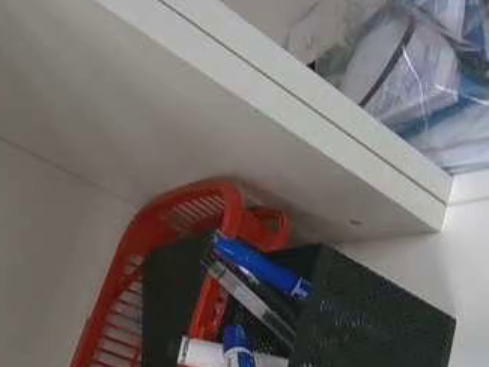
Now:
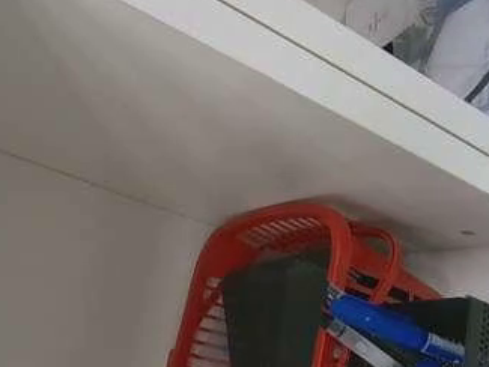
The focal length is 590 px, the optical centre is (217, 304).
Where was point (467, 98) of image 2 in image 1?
[361, 103]
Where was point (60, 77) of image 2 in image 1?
out of view
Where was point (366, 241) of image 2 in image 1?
[264, 222]
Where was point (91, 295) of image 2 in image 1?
[15, 256]
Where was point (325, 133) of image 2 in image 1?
[216, 103]
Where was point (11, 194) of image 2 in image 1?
out of view
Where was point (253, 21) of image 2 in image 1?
out of view
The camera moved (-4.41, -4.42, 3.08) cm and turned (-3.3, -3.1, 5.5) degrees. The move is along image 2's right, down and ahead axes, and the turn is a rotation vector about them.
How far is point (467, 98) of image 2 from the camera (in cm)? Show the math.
Same point in image 1: (361, 103)
Lens distortion: small
Corrected for the turn = (361, 103) rotated by (3.3, 3.1, -5.5) degrees = (376, 46)
Disparity in x = 376 - 467 = -91 px
Pixels from centre = 376 - 217 = 159 px
Depth = (focal length · move right - pixels from centre · move ahead) / disparity = (590 · (-4.41) - 159 · 3.08) / (-91) = (-2601.9 - 489.72) / (-91) = -3091.62 / (-91) = 34.0 cm
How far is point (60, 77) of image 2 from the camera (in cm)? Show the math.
Same point in image 1: out of view, so can't triangulate
Depth by eye ≈ 26.9 cm
